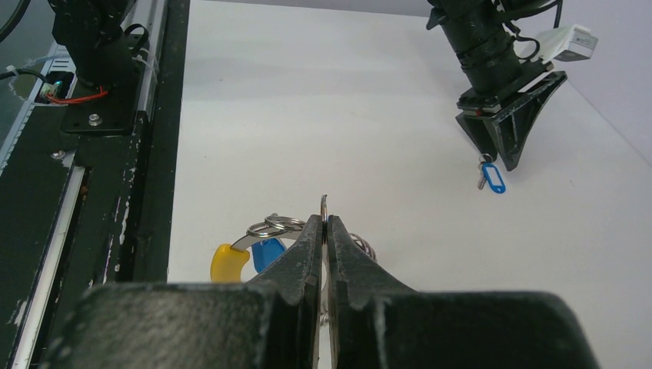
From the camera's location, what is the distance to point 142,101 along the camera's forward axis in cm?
41.7

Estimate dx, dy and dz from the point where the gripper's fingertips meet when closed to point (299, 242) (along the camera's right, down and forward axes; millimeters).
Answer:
(-8, 2, -42)

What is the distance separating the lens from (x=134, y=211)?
1.092ft

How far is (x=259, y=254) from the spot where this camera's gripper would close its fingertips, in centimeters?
4.5

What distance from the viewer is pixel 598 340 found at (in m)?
0.331

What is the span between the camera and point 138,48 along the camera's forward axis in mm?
459

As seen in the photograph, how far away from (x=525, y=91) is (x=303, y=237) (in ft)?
1.243

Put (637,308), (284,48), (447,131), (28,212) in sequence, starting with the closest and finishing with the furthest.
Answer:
(28,212) → (637,308) → (447,131) → (284,48)

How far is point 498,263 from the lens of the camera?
0.366 m

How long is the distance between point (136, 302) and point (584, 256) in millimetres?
490

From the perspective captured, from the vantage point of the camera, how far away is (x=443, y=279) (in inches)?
13.45

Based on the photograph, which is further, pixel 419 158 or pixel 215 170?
pixel 419 158

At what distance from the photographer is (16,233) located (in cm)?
29.2

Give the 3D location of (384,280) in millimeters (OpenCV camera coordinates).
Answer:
(13, 23, 78)

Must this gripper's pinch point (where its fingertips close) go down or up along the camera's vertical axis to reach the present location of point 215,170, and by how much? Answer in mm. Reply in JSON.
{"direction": "up", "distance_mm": 34}

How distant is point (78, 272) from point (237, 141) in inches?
8.12

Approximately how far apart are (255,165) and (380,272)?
32.3 centimetres

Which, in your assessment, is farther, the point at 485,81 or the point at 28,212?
the point at 485,81

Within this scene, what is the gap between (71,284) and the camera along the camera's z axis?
0.909 ft

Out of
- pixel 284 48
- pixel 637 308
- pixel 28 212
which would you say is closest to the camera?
pixel 28 212

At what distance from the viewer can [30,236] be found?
292 millimetres

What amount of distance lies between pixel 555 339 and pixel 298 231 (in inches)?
4.97

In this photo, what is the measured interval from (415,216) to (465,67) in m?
0.187

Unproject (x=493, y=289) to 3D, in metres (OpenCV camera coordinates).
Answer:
(0.173, 0.110, 0.345)

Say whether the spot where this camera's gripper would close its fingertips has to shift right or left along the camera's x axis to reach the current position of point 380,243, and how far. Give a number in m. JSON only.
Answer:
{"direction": "right", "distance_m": 0.057}

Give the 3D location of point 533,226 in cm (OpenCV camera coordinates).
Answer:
(25.4, 5.2, 40.7)

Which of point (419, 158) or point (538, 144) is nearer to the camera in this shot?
point (419, 158)
